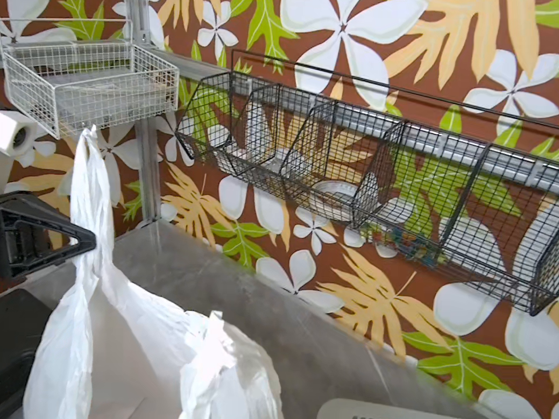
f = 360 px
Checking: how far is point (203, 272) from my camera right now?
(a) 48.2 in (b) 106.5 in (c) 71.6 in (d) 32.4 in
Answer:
(d)
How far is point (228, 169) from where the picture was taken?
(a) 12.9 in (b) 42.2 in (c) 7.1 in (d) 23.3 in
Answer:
(d)
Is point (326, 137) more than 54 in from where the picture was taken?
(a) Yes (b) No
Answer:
(b)
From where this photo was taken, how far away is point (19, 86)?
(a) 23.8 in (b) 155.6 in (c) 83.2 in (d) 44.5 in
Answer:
(a)
